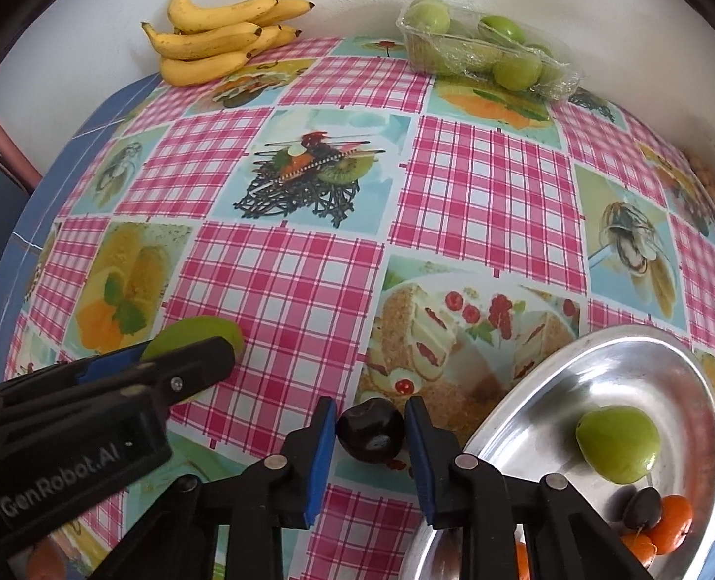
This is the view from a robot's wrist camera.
The depth of the small dark plum @ column 371, row 439 is 110 mm.
The distance from the spot at pixel column 618, row 398 to the small dark plum @ column 371, row 439 is 142 mm.
Comparing the spot at pixel column 529, row 523 and the spot at pixel column 210, row 469, the smaller distance from the camera belongs to the spot at pixel column 529, row 523.
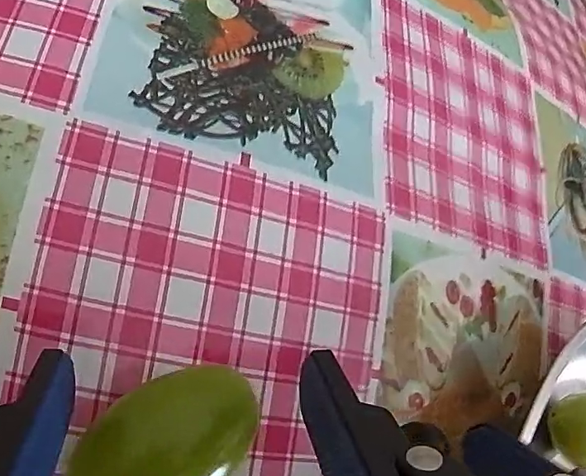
The depth of the smooth oval green fruit @ column 164, row 454 is 112 mm.
The distance from the spot at pixel column 213, row 25 to the smooth oval green fruit @ column 164, row 454 is 153 mm.
Comparing the spot at pixel column 421, row 362 and the spot at pixel column 502, row 128, the smaller distance from the camera belongs to the spot at pixel column 421, row 362.
